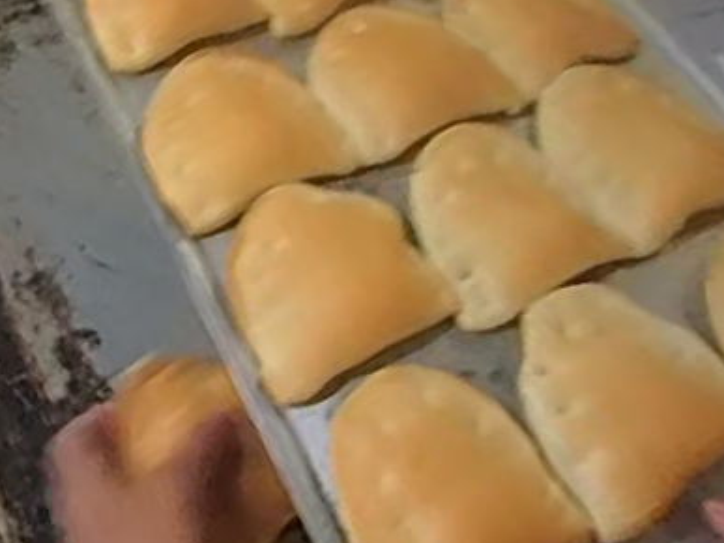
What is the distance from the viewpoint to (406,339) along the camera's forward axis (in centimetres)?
52.1

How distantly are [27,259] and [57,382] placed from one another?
8.8cm

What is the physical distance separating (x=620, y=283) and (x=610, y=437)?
9.2cm

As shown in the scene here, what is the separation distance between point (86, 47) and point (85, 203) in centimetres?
14.3

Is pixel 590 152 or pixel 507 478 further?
pixel 590 152

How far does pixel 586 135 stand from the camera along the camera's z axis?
1.926 ft

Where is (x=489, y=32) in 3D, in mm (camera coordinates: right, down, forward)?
(70, -136, 626)

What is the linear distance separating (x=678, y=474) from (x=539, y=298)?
93mm

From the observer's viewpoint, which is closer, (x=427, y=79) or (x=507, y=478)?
(x=507, y=478)

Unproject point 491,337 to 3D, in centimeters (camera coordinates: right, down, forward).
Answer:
(5.7, 3.0, 53.0)

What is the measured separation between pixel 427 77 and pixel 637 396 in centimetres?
19.9

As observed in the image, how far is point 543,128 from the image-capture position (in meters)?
0.593

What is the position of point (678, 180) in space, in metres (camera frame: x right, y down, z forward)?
(0.153, -0.048, 0.579)

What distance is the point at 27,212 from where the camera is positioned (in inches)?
27.12

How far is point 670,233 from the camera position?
0.569m

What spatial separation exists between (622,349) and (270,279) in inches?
6.41

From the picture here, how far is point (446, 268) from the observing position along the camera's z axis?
1.772 feet

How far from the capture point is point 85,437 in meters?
0.540

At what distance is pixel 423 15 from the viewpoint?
2.059ft

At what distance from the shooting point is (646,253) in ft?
1.858
